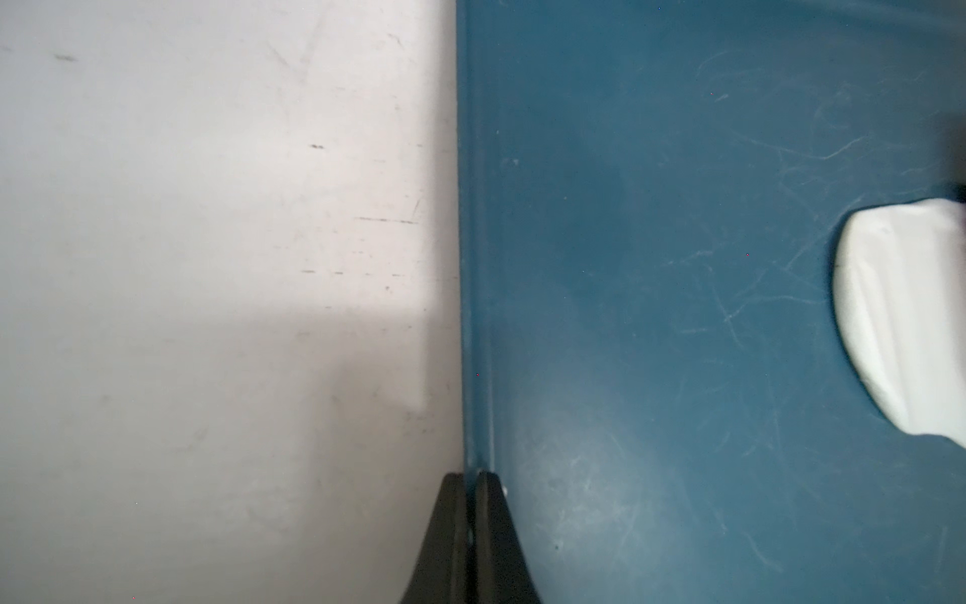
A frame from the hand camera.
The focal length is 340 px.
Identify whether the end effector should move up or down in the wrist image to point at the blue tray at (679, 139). up
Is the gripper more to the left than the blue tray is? Yes.
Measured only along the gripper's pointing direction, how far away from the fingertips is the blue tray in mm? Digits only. 63
